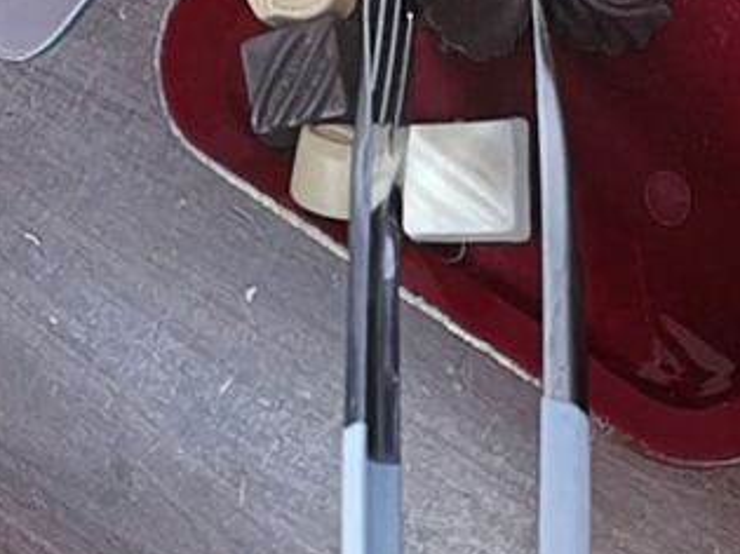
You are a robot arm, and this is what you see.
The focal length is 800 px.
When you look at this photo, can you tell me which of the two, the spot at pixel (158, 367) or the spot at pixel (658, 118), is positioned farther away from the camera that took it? the spot at pixel (158, 367)
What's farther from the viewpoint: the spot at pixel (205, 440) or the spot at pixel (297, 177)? the spot at pixel (205, 440)
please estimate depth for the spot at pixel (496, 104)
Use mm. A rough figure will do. 172 mm
